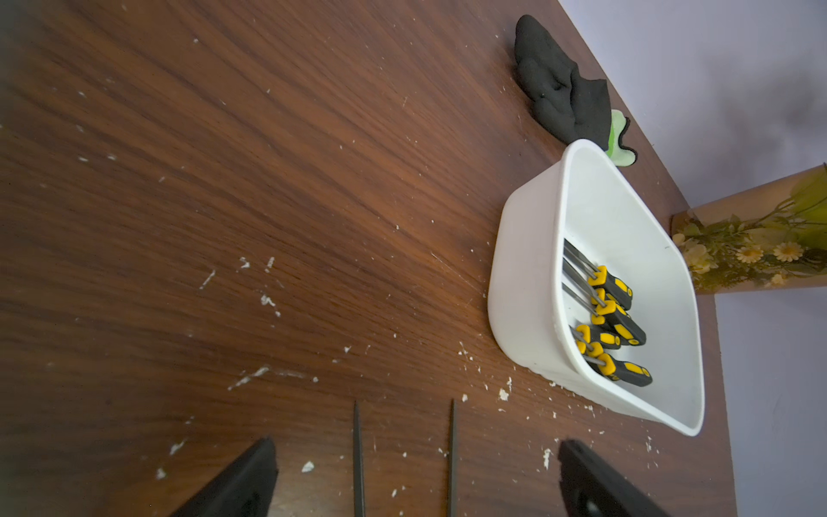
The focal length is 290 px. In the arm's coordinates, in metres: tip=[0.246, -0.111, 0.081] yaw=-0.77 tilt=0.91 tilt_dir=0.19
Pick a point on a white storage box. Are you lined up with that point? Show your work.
White storage box: pixel (581, 203)
Spot straight below the gripper: (337, 413)
Gap right in the picture ≈ 0.198 m
Gap up in the picture ≈ 0.149 m
Picture right, in the arm's axes = (cos(yaw), sin(yaw)) = (cos(-0.77), sin(-0.77)) = (0.718, -0.696)
Picture up, in the arm's axes = (-sin(yaw), cos(yaw)) = (0.696, 0.718)
Move = gap right × picture right + gap up × picture up = 0.198 × (0.718, -0.696) + 0.149 × (0.696, 0.718) = (0.246, -0.031) m
Goal = tip + move = (0.246, -0.111) + (0.246, -0.031) = (0.492, -0.142) m
Distance to move = √(0.246² + (-0.031)²) = 0.248 m
Lined up (within 0.02 m)? 0.248 ≥ 0.02, so no
